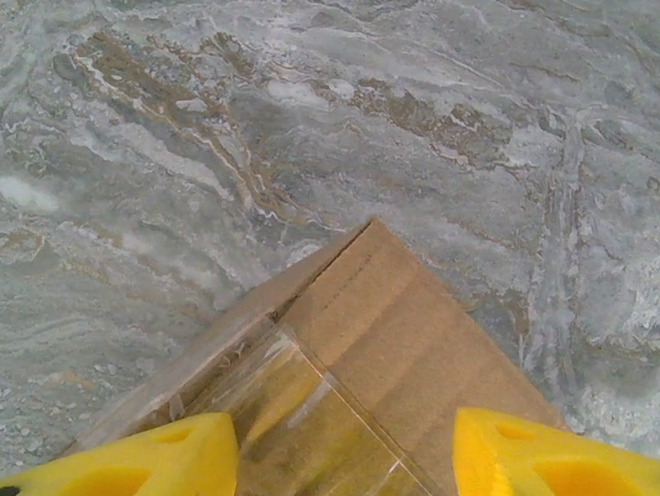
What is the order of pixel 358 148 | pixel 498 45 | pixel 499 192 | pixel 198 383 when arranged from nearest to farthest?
pixel 198 383
pixel 358 148
pixel 499 192
pixel 498 45

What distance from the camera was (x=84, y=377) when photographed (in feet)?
0.756

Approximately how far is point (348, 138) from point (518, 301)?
0.507 feet

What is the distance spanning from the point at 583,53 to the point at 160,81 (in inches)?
12.85

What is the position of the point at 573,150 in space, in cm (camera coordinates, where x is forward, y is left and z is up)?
(36.3, -18.3, 7.3)

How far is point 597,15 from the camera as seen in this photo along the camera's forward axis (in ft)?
1.319

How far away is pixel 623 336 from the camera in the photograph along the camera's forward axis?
13.56 inches

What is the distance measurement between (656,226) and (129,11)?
1.316ft

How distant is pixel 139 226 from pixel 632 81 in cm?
40.1

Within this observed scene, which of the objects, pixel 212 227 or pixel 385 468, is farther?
pixel 212 227

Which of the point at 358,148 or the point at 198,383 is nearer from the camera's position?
the point at 198,383

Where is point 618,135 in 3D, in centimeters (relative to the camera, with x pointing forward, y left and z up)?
(38.2, -22.9, 8.9)

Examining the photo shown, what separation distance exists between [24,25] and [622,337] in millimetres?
421

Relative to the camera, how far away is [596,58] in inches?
15.41

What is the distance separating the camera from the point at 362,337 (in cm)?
10.3

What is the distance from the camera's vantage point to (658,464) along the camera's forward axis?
65 mm

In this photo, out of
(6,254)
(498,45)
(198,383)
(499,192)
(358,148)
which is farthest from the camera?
(498,45)

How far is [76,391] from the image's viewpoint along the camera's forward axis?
228mm

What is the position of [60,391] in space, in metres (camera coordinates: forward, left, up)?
(0.226, 0.127, -0.067)

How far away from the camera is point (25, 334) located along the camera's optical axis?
0.741 ft

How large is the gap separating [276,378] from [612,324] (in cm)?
32.8

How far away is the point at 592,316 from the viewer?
13.33 inches

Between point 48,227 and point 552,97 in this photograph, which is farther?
point 552,97
